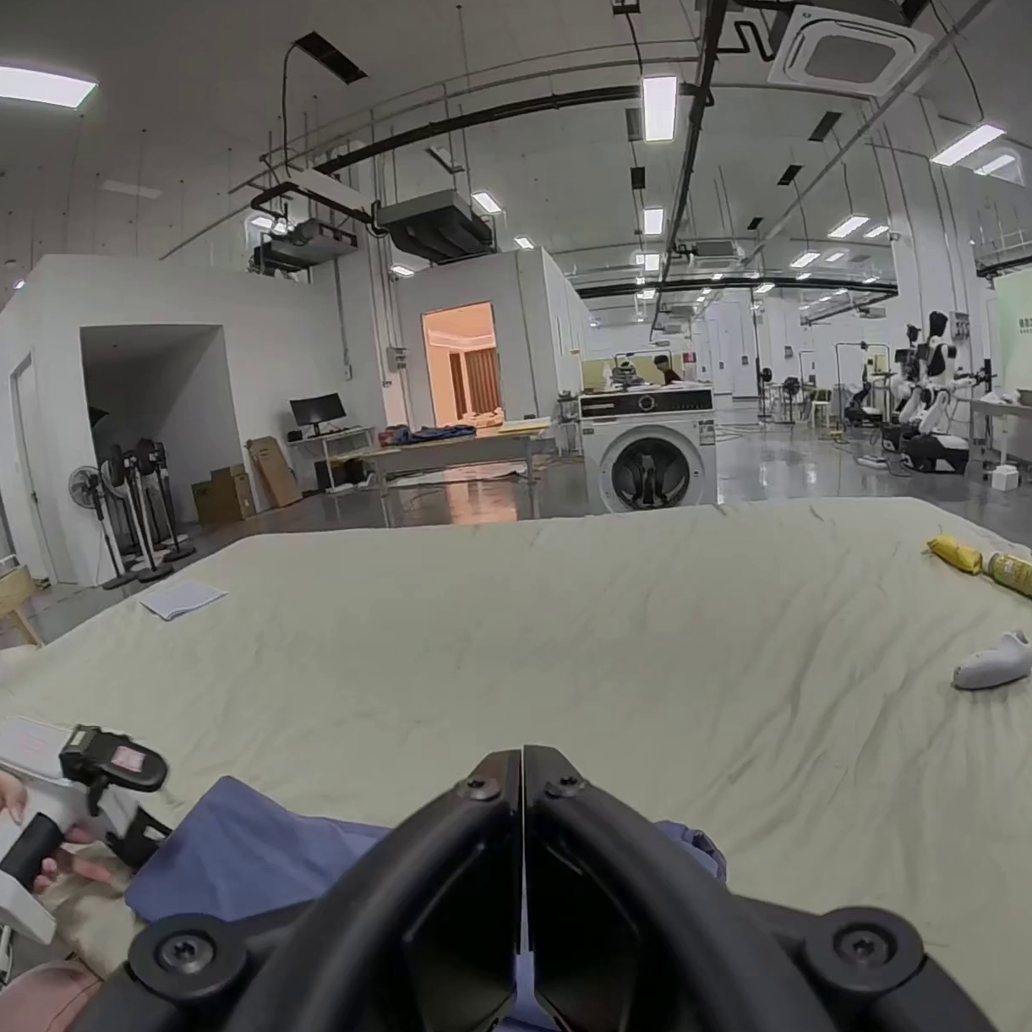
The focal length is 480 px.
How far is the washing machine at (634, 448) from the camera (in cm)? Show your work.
Real size ≈ 58.0 cm
Edge pixels: (583, 453), (714, 442)
Size in pixels = sqrt((714 - 583)^2 + (453 - 442)^2) = 131 px
Depth = focal length * real size / size in pixels = 480 * 58.0 / 131 = 212.5 cm
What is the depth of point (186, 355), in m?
4.679
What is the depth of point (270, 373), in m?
5.316
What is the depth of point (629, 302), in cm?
719.5
